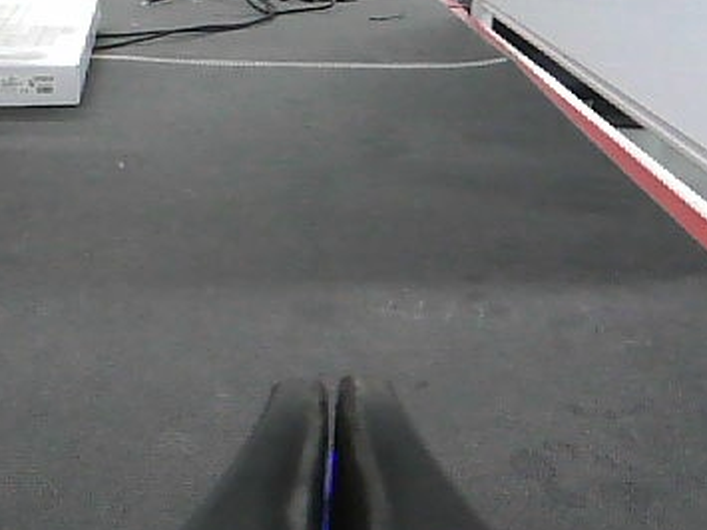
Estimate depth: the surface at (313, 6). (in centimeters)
176.9 cm
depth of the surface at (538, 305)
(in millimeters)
621 mm
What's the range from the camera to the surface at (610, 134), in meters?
0.999 m
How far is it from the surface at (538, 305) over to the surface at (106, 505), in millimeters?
307 mm
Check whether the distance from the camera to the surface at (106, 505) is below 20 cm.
No
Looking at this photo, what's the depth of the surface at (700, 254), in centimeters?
71.1 cm
